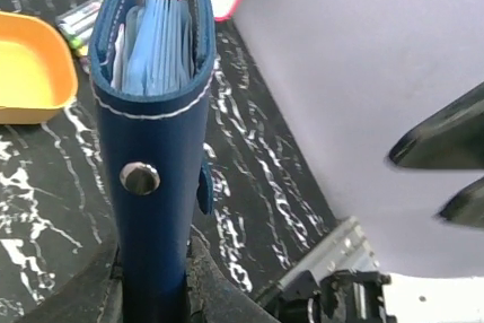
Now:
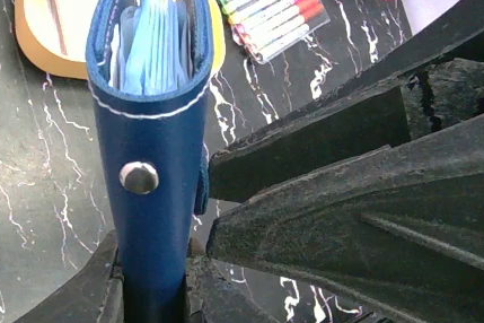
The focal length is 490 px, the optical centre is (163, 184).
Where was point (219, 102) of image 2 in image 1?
[80, 129]
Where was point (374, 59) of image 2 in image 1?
[218, 75]
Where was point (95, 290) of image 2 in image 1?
on the gripper
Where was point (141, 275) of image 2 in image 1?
on the gripper
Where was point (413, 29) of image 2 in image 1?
[249, 46]
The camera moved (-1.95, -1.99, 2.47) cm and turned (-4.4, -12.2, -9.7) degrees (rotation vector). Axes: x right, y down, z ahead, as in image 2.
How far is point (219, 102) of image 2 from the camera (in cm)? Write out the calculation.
Same point in image 1: (80, 129)
Lens distortion: small
With the camera's turn undone = (80, 129) rotated by (4.4, 12.2, 9.7) degrees = (198, 87)
Shift in x = 198 - 219 = -21 px
Pixels from centre = 198 - 163 = 35 px
Depth = (focal length × move right - pixels from centre × move ahead) / shift = (490 × (-1.95) - 35 × 2.47) / (-21) = (-955.5 - 86.45) / (-21) = -1041.95 / (-21) = 49.6 cm
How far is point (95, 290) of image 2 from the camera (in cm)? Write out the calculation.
Same point in image 1: it moves with the camera, so can't triangulate
Depth ≈ 9.6 cm
